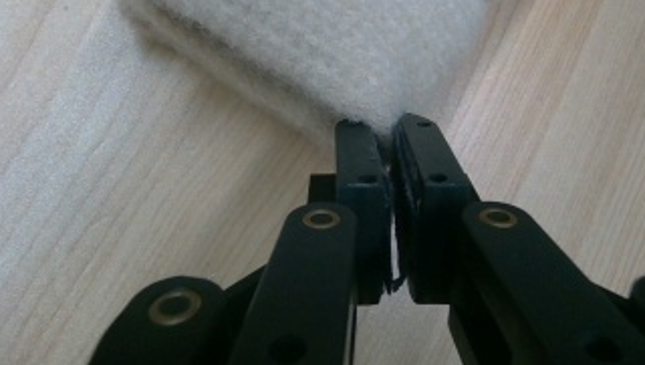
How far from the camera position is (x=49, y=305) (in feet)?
0.355

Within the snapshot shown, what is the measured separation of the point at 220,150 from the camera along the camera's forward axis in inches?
4.62

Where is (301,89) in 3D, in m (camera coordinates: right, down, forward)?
(-0.005, -0.021, 0.099)

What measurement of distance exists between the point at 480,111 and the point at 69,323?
125 mm

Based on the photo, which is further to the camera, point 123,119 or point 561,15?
point 561,15

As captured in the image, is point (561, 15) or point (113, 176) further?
point (561, 15)

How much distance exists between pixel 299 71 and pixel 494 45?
7.6 centimetres

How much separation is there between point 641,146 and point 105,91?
170mm

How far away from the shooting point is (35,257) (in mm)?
109

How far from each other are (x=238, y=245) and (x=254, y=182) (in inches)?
0.66

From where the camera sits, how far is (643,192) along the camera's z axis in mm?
141

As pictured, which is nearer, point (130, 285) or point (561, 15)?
point (130, 285)

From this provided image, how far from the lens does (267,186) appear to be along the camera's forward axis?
0.388 feet

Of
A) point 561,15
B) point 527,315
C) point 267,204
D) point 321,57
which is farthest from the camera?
point 561,15

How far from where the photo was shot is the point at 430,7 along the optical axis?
0.324 ft

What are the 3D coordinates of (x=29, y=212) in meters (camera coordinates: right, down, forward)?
(-0.071, 0.007, 0.110)

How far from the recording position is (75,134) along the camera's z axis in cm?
11.3

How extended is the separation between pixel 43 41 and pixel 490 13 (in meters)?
0.131

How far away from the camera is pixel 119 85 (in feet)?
0.380

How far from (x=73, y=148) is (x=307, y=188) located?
0.060 meters

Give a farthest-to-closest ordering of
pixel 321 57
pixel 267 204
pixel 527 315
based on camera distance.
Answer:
pixel 267 204 → pixel 321 57 → pixel 527 315

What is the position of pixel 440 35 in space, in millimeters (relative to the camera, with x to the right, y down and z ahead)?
(28, -35, 102)

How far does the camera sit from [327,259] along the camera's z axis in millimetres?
65
